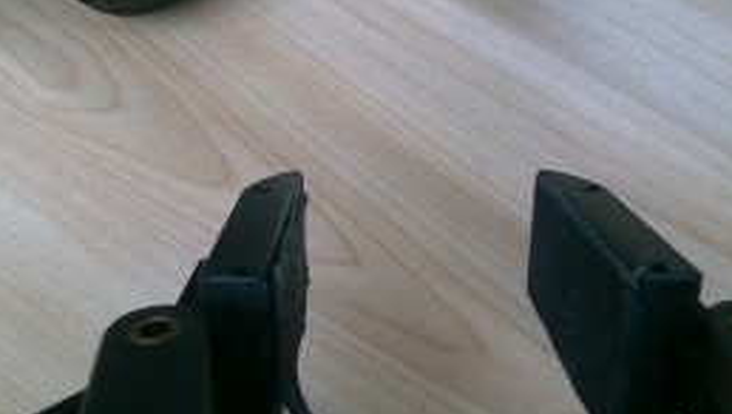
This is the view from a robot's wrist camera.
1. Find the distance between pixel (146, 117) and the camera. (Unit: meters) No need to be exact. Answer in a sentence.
Looking through the camera, pixel (146, 117) is about 0.16 meters away.
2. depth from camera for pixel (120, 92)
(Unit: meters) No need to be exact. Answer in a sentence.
Measured from the camera, pixel (120, 92) is 0.16 meters away.
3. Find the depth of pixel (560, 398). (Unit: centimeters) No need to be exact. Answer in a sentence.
The depth of pixel (560, 398) is 16 centimeters.
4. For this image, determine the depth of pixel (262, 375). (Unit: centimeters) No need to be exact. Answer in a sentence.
The depth of pixel (262, 375) is 7 centimeters.
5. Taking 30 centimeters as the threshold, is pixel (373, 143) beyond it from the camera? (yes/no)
no
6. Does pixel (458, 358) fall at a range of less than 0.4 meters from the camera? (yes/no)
yes
